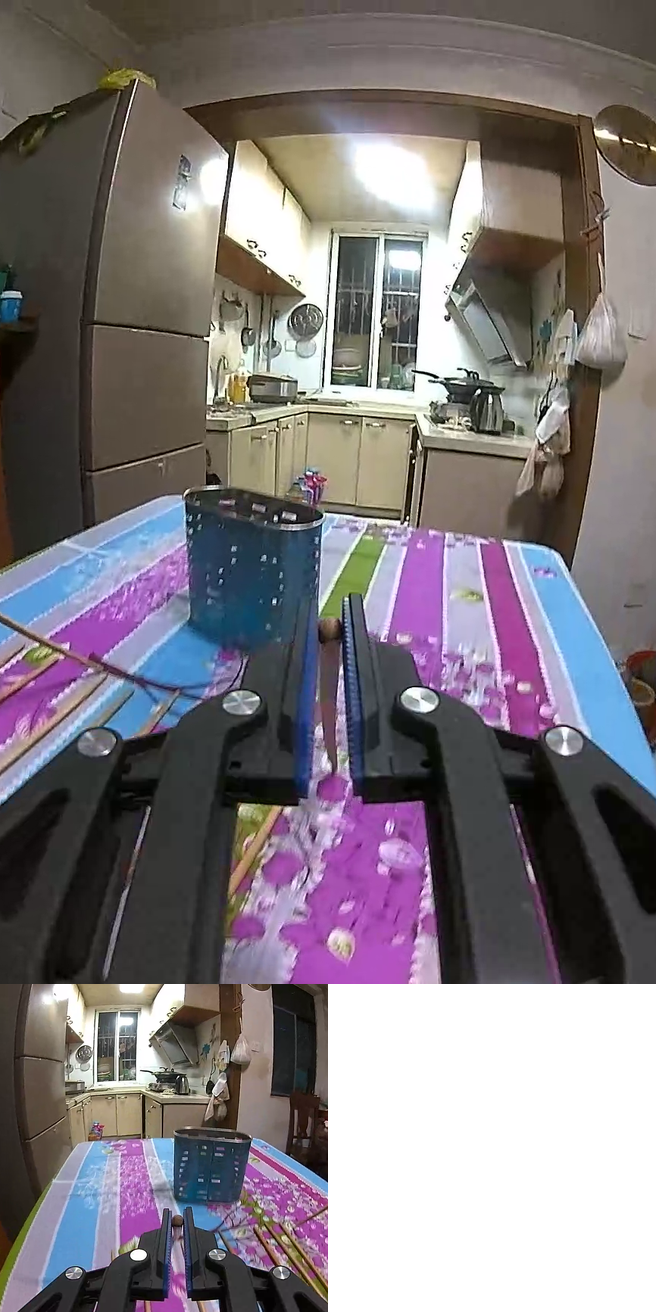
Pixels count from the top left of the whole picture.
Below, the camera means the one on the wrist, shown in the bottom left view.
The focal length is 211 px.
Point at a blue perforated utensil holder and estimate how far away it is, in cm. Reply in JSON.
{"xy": [212, 1165], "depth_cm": 39.6}
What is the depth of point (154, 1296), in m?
0.064
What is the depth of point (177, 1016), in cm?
183.1
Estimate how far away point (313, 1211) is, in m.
0.395
